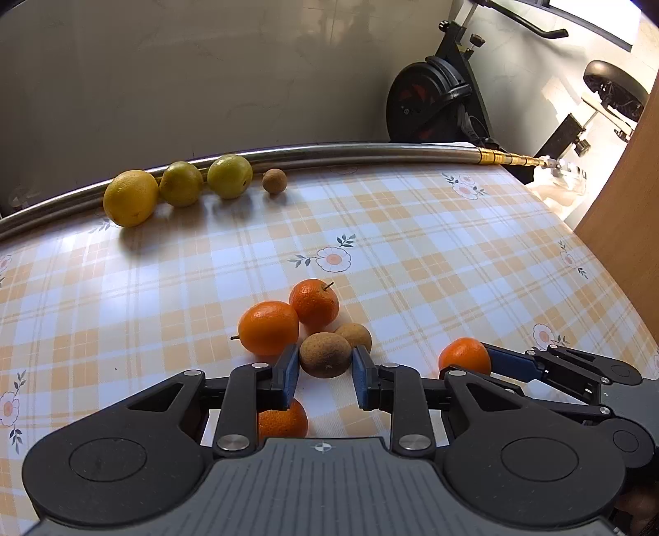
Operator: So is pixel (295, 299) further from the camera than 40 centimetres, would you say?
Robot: No
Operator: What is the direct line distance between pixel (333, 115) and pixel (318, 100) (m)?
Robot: 0.115 metres
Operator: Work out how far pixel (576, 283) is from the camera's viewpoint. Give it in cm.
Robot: 29.5 centimetres
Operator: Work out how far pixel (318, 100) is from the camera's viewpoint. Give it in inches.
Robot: 48.7 inches
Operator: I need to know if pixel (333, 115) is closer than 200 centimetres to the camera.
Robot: Yes
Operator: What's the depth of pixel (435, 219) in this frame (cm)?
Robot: 32.7 centimetres
